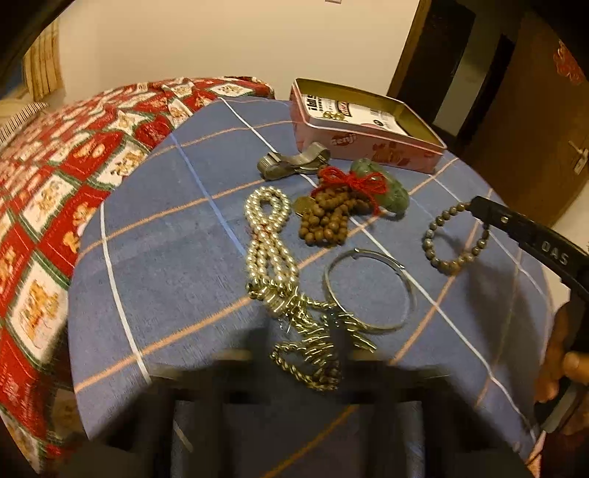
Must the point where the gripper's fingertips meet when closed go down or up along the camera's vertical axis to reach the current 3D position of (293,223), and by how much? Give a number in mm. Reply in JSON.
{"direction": "up", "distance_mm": 58}

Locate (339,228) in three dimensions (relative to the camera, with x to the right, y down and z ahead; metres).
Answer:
(0.032, -0.019, 0.168)

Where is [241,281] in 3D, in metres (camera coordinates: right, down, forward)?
(-0.034, 0.017, 0.136)

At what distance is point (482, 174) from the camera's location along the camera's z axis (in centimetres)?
109.6

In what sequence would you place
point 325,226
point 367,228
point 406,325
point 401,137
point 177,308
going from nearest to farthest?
point 177,308
point 406,325
point 325,226
point 367,228
point 401,137

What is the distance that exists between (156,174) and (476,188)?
44.1 centimetres

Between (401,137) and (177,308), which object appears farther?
(401,137)

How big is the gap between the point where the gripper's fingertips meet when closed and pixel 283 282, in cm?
1.9

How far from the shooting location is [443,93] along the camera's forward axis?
1.87 metres

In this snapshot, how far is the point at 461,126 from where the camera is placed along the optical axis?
212.2 cm

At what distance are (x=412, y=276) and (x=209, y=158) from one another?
21.0 centimetres

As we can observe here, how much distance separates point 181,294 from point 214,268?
28 millimetres

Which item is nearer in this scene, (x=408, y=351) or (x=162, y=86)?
(x=408, y=351)

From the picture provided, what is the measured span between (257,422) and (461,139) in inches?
142.71

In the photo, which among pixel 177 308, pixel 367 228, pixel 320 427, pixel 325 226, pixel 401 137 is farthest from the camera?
pixel 401 137

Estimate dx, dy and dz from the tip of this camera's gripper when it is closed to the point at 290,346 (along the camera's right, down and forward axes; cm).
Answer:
(-0.3, 1.6, -1.4)

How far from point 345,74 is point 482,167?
110.4 cm

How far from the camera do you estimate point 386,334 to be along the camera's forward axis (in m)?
0.13

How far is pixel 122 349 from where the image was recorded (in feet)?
0.29

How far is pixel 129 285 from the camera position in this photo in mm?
112

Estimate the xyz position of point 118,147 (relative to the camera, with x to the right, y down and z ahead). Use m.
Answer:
(-0.225, -0.134, 0.196)

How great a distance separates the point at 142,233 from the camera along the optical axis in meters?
0.13

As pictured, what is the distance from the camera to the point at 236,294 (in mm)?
130

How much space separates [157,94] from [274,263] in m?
0.43

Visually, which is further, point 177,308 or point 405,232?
point 405,232

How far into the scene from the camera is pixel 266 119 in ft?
0.85

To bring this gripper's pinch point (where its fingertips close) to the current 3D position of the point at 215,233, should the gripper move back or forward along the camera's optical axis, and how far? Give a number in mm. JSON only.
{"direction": "forward", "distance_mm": 21}
